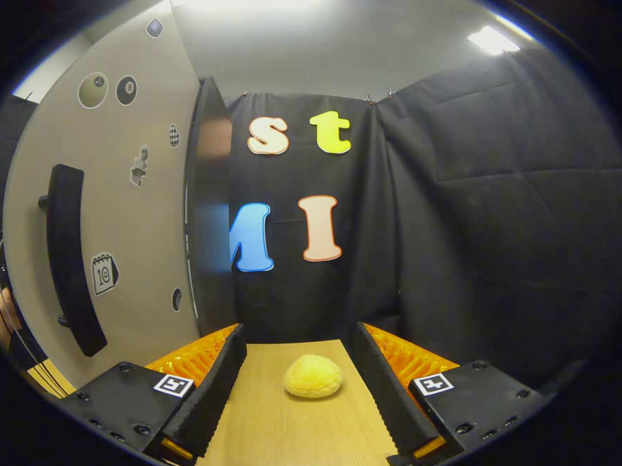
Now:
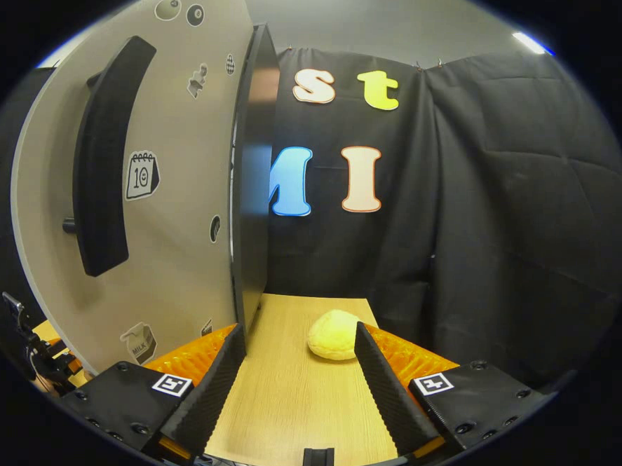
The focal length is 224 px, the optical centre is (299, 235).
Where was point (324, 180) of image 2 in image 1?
[284, 233]
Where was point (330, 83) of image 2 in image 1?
[284, 130]
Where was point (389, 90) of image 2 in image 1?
[341, 131]
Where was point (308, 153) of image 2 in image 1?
[265, 208]
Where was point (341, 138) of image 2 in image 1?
[297, 188]
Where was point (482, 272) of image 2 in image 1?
[451, 299]
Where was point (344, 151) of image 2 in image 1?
[301, 202]
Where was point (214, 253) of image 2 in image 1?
[179, 319]
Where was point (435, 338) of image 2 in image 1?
hidden
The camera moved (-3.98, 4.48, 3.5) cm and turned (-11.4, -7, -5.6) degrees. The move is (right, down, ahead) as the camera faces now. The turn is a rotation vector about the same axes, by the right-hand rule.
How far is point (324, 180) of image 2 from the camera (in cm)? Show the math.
In image 1: (284, 233)
Lens distortion: too large to triangulate
Depth by eye ≈ 79.6 cm
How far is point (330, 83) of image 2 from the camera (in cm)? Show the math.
In image 1: (284, 130)
Lens distortion: too large to triangulate
Depth by eye ≈ 73.6 cm
